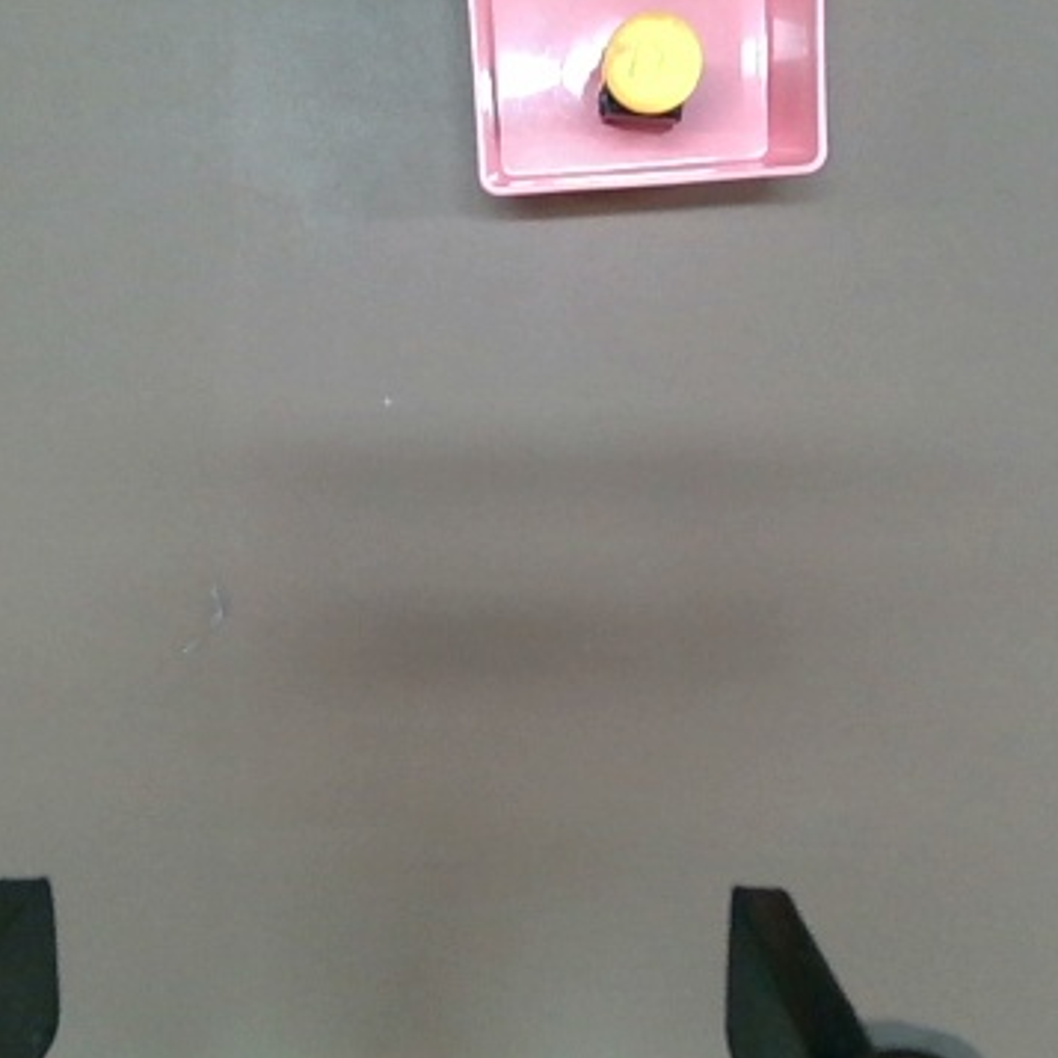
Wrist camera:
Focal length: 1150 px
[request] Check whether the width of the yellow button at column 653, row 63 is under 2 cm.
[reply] No
